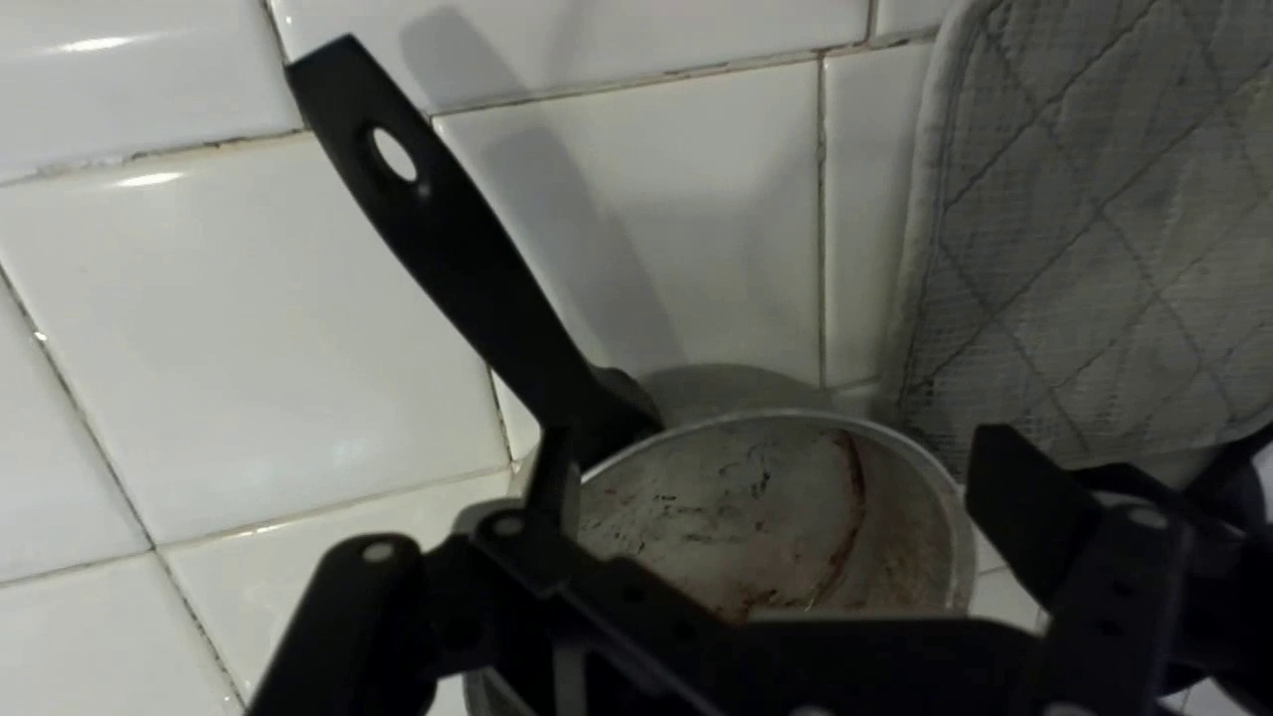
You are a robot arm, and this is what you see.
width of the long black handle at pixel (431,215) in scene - 2 cm
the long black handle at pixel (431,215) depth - 15 cm
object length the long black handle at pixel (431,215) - 11 cm
